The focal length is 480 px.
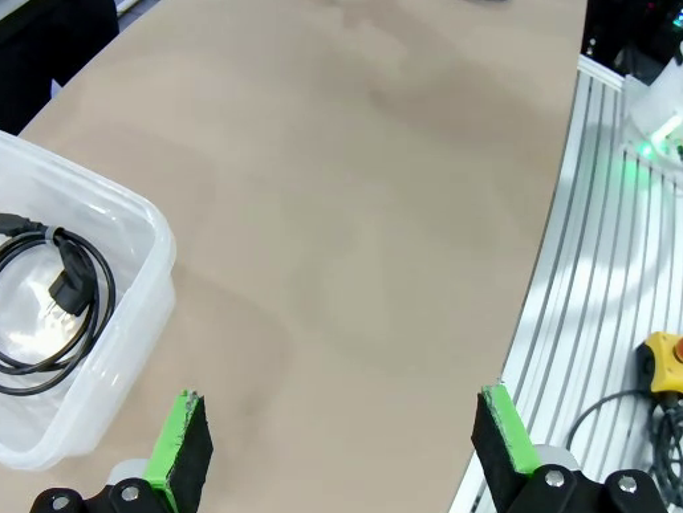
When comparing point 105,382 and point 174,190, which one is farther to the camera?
point 174,190

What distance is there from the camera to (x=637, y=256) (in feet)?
2.155

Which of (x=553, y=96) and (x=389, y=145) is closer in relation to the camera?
(x=389, y=145)

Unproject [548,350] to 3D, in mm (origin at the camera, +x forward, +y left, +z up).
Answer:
(573, -267, -120)

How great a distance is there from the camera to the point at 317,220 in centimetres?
45.7

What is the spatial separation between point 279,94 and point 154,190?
0.181m

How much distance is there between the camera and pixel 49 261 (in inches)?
15.83

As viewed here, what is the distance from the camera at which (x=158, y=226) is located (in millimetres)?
312

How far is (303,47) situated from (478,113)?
0.234 metres

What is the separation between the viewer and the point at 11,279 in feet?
1.276

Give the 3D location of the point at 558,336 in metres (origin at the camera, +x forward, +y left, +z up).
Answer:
(0.583, -0.287, -0.103)

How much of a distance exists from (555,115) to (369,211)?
0.983 feet

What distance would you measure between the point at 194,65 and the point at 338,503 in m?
0.508

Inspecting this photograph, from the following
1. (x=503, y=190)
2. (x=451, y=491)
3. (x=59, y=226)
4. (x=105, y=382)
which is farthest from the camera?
(x=503, y=190)

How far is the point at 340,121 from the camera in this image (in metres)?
0.517

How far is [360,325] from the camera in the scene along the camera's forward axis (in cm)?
41.3

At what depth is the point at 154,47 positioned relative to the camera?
0.558 m

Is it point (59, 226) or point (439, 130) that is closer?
point (59, 226)

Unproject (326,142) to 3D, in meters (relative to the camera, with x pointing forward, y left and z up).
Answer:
(0.501, 0.015, 0.121)

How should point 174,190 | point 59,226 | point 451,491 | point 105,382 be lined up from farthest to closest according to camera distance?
point 174,190
point 59,226
point 451,491
point 105,382

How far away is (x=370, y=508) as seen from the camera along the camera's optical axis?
34.4cm

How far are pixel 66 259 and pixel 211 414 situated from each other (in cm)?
18.0

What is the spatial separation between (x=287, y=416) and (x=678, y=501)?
530 mm
